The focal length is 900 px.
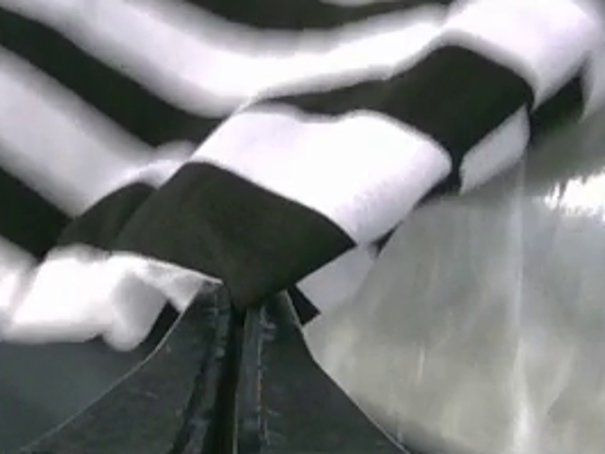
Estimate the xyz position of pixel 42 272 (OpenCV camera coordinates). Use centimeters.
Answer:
(-5.8, 1.0, 19.7)

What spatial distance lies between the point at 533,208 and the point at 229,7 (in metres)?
0.100

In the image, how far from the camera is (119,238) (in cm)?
17.0

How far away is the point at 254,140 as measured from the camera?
161mm

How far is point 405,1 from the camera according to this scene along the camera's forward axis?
21.1 centimetres

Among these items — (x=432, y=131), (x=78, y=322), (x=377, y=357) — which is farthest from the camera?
(x=377, y=357)

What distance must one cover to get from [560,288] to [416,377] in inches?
2.25

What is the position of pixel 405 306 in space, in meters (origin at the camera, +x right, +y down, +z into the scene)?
(0.032, 0.025, 0.282)

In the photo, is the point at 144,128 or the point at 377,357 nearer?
the point at 144,128

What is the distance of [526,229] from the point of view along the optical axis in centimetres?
25.4

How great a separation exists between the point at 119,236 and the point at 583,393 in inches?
5.76

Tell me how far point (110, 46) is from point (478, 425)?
154mm

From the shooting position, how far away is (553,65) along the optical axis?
6.20 inches

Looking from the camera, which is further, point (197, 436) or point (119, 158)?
point (119, 158)

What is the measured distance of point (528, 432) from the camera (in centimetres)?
26.6

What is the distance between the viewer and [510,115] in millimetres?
155

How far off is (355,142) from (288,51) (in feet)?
0.248

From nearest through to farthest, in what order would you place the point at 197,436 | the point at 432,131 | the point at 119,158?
the point at 197,436, the point at 432,131, the point at 119,158

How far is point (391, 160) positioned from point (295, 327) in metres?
0.039

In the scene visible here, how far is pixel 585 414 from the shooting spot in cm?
25.4

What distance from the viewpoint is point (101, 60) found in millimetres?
229

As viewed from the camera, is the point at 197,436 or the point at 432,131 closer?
the point at 197,436

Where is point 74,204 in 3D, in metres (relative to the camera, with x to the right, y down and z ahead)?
(-0.053, -0.005, 0.207)
